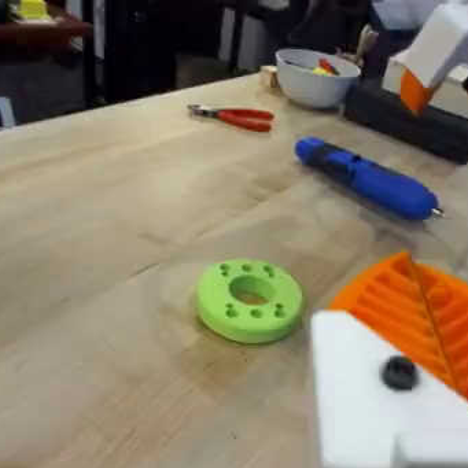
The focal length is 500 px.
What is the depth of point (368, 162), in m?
0.629
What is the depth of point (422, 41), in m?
0.383
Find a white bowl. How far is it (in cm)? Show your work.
Position in the image: (313, 89)
Endpoints: (277, 71), (348, 87)
Size in the image = sqrt((348 - 277)^2 + (87 - 71)^2) = 73 px
Actual size: about 12.5 cm
Distance = focal length * actual size / size in the image = 500 * 12.5 / 73 = 85.6 cm
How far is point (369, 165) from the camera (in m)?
0.622
